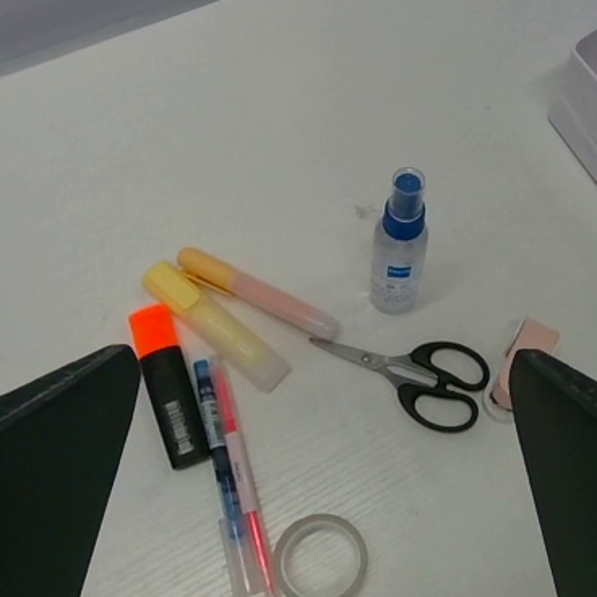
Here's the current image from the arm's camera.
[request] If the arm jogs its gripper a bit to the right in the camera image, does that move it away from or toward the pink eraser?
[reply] toward
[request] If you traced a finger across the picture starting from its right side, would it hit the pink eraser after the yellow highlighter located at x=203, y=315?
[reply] no
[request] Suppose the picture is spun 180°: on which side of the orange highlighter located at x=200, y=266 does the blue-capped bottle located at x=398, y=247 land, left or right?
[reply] left
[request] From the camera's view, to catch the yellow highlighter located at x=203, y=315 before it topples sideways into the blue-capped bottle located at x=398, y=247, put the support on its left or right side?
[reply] right
